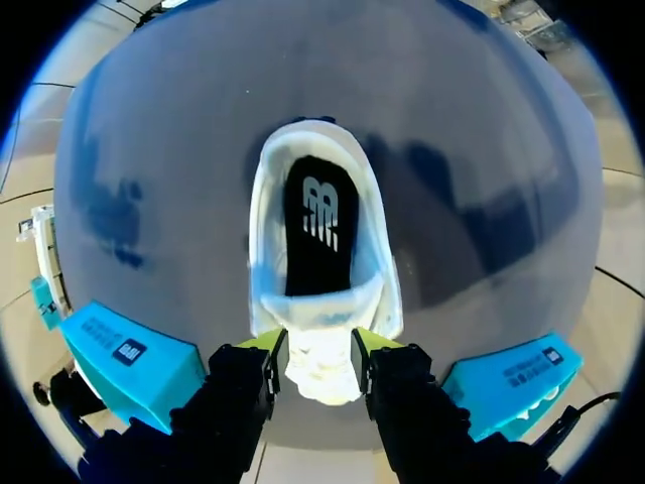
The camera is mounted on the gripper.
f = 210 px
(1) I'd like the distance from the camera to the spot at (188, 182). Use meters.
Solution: 0.207 m
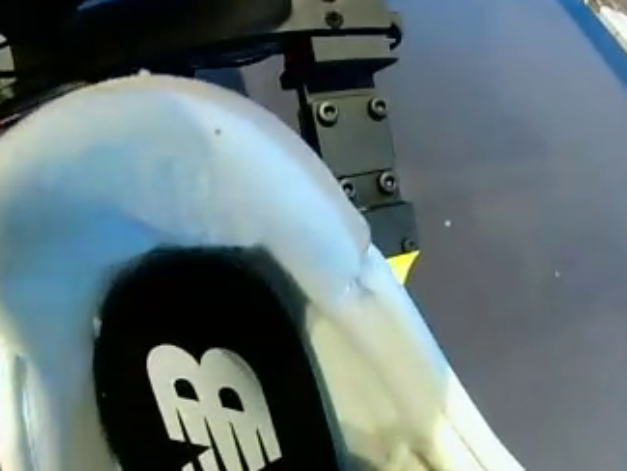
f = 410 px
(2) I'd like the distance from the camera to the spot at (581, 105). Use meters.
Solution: 0.227 m
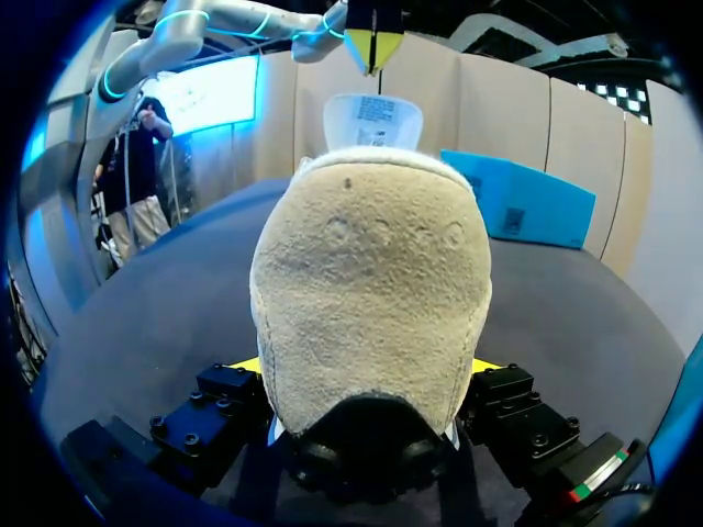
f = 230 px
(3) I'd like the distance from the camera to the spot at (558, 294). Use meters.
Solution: 0.218 m
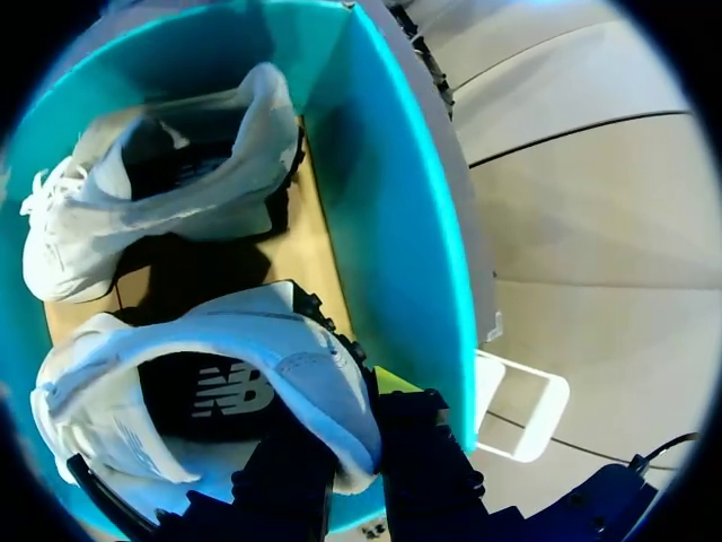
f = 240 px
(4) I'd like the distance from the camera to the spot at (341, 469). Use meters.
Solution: 0.057 m
